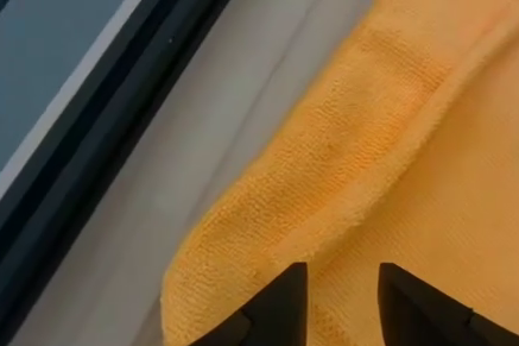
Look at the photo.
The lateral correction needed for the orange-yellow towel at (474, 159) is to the right.
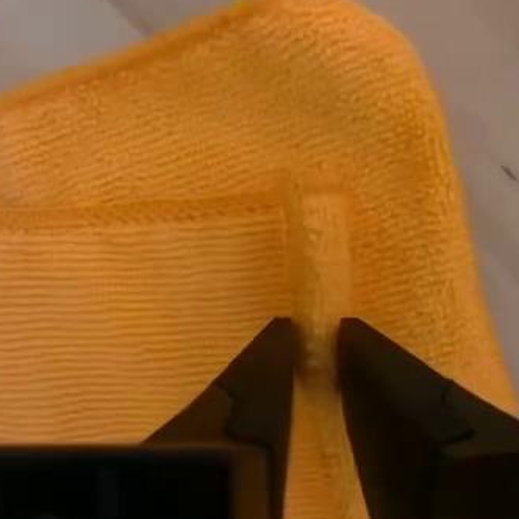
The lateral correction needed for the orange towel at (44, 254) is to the left.
